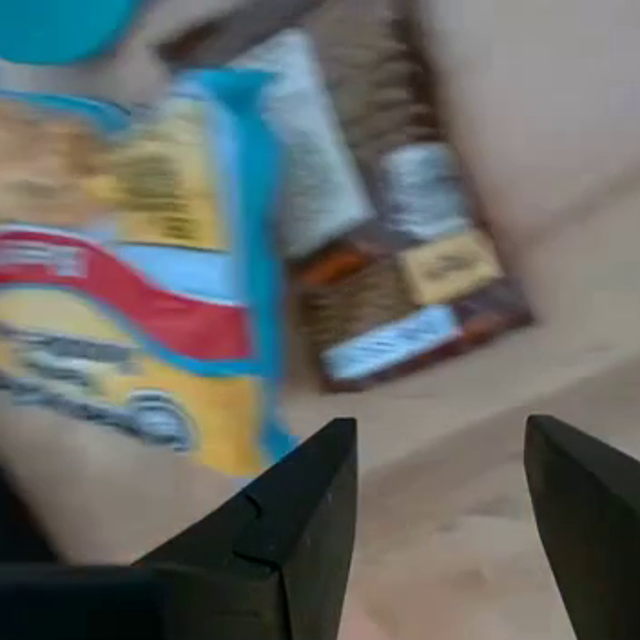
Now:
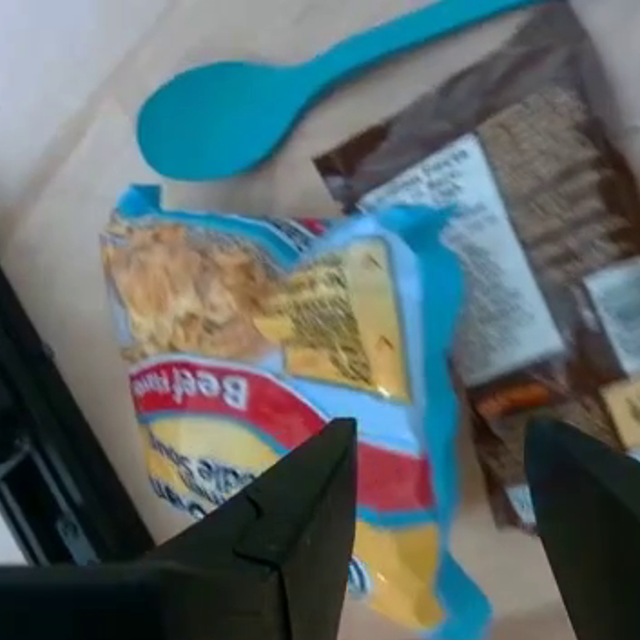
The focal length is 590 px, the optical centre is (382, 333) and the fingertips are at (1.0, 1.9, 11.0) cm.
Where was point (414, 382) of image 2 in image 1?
[233, 237]
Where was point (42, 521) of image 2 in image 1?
out of view
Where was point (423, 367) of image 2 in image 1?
[242, 224]
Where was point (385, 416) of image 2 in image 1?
[207, 271]
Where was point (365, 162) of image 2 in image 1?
[197, 49]
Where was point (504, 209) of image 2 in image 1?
[324, 95]
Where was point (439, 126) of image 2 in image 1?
[268, 19]
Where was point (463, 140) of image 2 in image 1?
[288, 33]
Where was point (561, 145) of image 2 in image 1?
[372, 39]
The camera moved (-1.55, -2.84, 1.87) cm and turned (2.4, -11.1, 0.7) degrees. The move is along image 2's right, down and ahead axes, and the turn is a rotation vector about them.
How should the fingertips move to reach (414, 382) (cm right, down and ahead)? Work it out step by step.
Match in image 1: (233, 237)
Lens distortion: small
With the camera's turn undone = (233, 237) rotated by (-2.4, 11.1, -0.7) degrees = (350, 266)
Parallax in y = 266 - 382 = -116 px
Pixels from centre = 266 - 333 = -67 px
Depth = (focal length * move down - pixels from centre * move ahead) / parallax = (590 * (-2.84) - (-67) * 1.87) / (-116) = (-1675.6 - (-125.29)) / (-116) = -1550.31 / (-116) = 13.4 cm
Right of the camera = (x - centre x) * depth / focal length = (414 - 382) * 13.4 / 590 = 0.7 cm
Down from the camera = (y - centre y) * depth / focal length = (382 - 333) * 13.4 / 590 = 1.1 cm
Offset = (right, down, depth) - fingertips = (0.7, 1.1, 13.4) - (1.0, 1.9, 11.0) = (-0.3, -0.8, 2.4) cm
If I closed now, would that point be between the fingertips? no
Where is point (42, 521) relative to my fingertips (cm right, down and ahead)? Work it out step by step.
Match in image 1: out of view, so can't triangulate
Estimated depth: about 28.4 cm
Right of the camera: about -16.5 cm
Down from the camera: about 9.2 cm
Offset = (right, down, depth) - fingertips = (-16.5, 9.2, 28.4) - (1.0, 1.9, 11.0) = (-17.5, 7.3, 17.4) cm
If I closed now, would that point be between the fingertips? no
